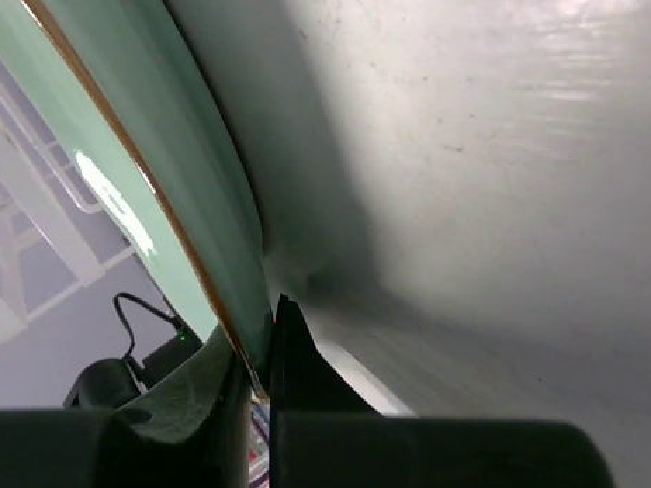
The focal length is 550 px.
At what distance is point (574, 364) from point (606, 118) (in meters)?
0.03

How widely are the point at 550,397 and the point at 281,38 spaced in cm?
5.8

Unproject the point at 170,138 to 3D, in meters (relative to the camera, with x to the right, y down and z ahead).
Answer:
(-0.023, -0.016, 0.081)

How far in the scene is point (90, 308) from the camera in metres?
0.82

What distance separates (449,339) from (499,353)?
1.1 cm

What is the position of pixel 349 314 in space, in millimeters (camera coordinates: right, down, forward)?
(5, 15, 116)

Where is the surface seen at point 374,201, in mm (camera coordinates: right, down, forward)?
(7, -6, 79)

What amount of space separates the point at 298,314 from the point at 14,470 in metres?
0.10

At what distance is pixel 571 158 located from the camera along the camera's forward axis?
0.05 metres

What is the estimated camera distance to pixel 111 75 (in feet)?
0.24

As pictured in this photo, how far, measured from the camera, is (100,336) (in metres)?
0.84

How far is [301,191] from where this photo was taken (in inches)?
3.78

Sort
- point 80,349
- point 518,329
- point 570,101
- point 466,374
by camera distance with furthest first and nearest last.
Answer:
point 80,349 → point 466,374 → point 518,329 → point 570,101

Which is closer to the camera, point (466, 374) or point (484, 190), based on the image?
point (484, 190)

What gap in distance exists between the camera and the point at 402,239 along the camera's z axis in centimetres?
8.0

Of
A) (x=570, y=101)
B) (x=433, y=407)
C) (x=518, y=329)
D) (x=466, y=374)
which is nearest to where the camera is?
(x=570, y=101)

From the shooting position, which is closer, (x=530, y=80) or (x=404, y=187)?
(x=530, y=80)

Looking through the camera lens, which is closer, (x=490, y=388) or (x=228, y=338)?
(x=490, y=388)

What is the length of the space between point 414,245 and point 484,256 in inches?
0.54

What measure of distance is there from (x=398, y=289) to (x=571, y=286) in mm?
36

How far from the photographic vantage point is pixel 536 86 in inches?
1.78

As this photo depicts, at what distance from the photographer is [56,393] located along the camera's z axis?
81.6 centimetres

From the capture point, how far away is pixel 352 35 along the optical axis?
0.06m
